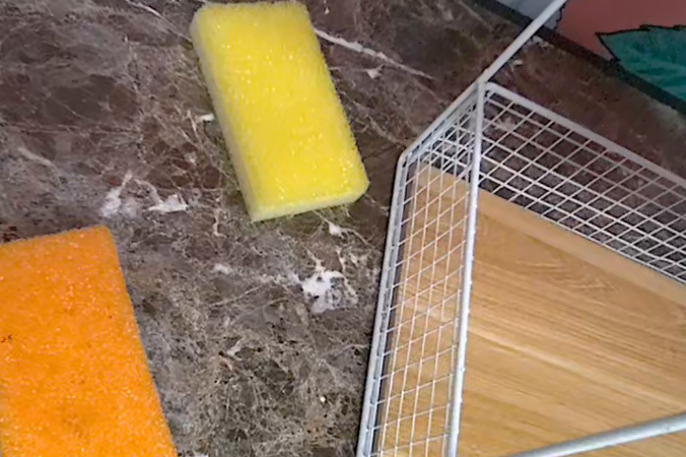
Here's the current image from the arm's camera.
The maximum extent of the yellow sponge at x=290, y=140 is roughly 5 inches.
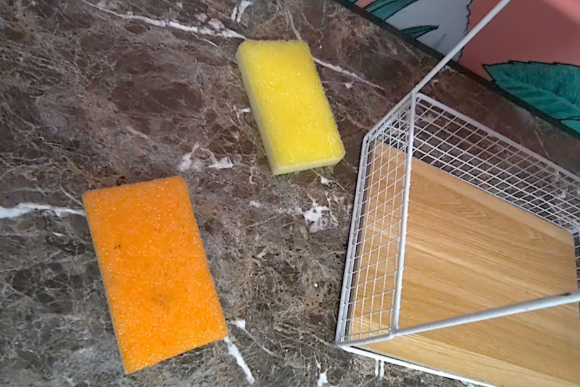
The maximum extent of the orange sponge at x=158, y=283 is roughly 5 inches.
